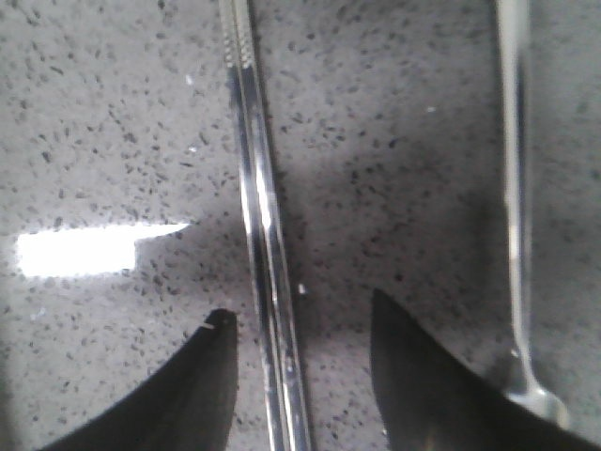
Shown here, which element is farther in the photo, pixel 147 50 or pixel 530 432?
pixel 147 50

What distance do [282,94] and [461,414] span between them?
0.10 meters

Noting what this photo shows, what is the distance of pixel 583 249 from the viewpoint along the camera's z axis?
0.475ft

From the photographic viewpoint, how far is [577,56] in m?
0.13

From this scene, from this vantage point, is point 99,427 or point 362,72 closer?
point 99,427

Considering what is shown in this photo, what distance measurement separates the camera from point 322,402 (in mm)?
151

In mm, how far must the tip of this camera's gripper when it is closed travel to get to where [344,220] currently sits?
40

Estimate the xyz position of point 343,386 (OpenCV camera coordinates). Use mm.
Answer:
(15, 56, 150)

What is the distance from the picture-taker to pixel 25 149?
0.13 m

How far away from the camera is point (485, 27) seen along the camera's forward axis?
5.18 inches

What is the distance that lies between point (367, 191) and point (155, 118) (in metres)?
0.07

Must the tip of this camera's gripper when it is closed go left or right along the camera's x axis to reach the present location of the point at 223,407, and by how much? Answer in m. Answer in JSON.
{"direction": "left", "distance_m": 0.019}

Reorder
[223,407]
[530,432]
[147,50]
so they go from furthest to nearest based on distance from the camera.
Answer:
[147,50], [223,407], [530,432]

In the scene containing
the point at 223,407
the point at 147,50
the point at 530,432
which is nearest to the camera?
the point at 530,432

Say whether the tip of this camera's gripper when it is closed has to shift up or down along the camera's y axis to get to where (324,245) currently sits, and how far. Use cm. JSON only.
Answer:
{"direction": "up", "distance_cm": 2.2}

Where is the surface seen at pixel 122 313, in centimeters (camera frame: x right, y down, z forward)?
(-5.4, 3.0, 14.3)

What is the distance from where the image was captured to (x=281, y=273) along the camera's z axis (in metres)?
0.14

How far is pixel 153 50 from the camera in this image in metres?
0.13

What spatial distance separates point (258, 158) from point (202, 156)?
0.65 inches

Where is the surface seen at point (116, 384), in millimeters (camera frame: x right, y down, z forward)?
(-57, 54, 148)

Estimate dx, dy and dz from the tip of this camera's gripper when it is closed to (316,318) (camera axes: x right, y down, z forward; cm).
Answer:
(0.3, 0.1, 2.9)

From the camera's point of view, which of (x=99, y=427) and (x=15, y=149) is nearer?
(x=99, y=427)

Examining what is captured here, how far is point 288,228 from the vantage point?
140 millimetres

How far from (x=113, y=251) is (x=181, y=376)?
0.07 meters

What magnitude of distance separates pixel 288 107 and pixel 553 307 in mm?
104

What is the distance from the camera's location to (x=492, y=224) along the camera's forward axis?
0.14 m
